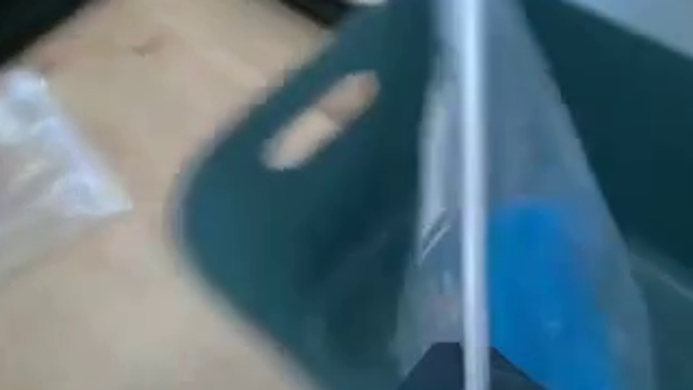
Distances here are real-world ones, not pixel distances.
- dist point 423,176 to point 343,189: 5.7 cm
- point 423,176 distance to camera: 38.5 cm
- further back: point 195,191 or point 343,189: point 343,189
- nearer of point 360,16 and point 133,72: point 360,16
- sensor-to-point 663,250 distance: 33.1 cm
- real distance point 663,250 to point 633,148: 6.0 cm
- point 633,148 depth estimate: 30.7 cm
